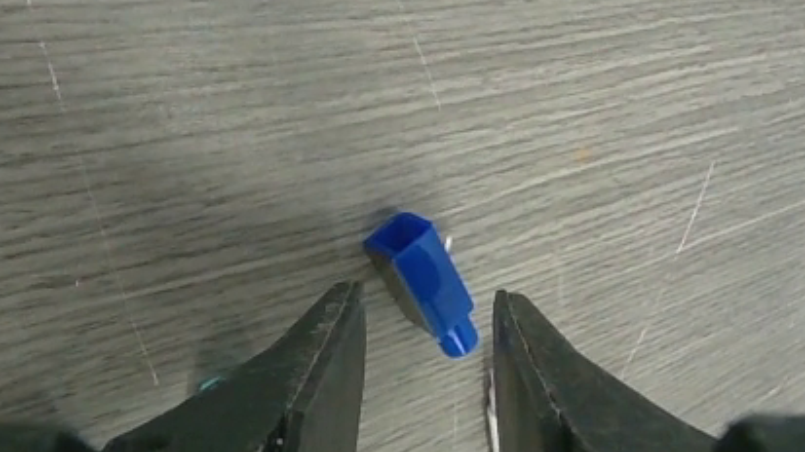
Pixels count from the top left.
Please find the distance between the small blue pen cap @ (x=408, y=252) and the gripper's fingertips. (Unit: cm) 1.1
